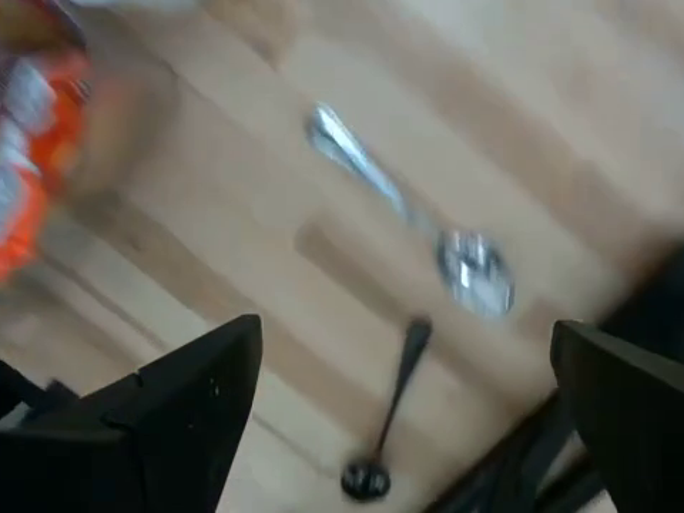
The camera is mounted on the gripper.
the depth at the spot at pixel <522, 317>?

roughly 323 mm

ok so the spot at pixel <406, 426> and the spot at pixel <388, 94>, which one is further away from the camera in this shot

the spot at pixel <406, 426>

Tell which is farther away: the spot at pixel <177, 141> or the spot at pixel <200, 374>.

the spot at pixel <177, 141>

Guess how far the spot at pixel <278, 262> is from the lens.

roughly 334 mm

Report the depth value at the spot at pixel <479, 342>.

roughly 331 mm

What's the as-the-crow-flies distance from the spot at pixel <278, 262> to the spot at pixel <522, 317>?

roughly 179 mm

How far from the spot at pixel <177, 141> is the spot at pixel <479, 342>?

roughly 256 mm

